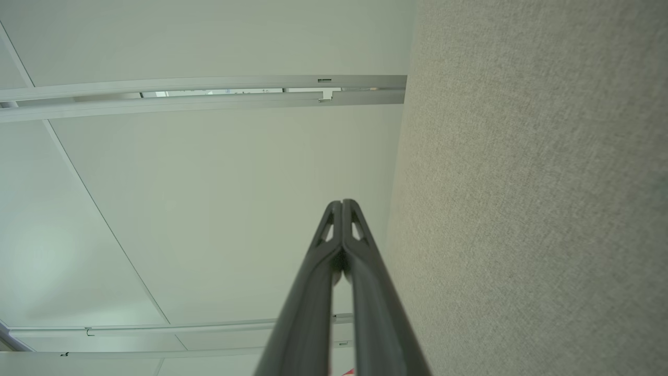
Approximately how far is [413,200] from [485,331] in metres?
0.177

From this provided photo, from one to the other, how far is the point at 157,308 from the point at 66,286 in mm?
359

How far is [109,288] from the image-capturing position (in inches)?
39.42

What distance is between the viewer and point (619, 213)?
0.364 ft

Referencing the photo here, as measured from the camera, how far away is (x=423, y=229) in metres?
0.320

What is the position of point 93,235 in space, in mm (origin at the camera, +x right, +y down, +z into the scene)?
(-841, 167, 866)

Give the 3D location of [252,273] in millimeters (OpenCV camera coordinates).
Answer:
(-321, 340, 1011)

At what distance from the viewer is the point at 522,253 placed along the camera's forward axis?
0.545 feet

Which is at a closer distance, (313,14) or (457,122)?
(457,122)

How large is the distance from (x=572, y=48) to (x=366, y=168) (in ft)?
2.235

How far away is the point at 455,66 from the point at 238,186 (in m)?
0.716

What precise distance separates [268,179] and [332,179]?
200 millimetres

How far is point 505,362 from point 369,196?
2.239 feet

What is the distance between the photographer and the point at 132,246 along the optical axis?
0.903 metres

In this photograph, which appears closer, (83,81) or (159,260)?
(83,81)

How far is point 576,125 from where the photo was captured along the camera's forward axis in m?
0.127

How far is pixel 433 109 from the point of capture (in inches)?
11.07

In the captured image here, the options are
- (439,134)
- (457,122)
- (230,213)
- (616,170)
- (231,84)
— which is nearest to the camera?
(616,170)

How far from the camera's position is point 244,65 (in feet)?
2.108

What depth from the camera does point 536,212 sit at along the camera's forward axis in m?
0.154

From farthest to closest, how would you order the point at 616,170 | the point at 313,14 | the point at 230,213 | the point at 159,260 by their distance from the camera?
the point at 159,260 → the point at 230,213 → the point at 313,14 → the point at 616,170

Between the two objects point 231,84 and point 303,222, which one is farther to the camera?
point 303,222

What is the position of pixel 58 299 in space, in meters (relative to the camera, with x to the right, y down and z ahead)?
(-1.166, 0.471, 1.019)
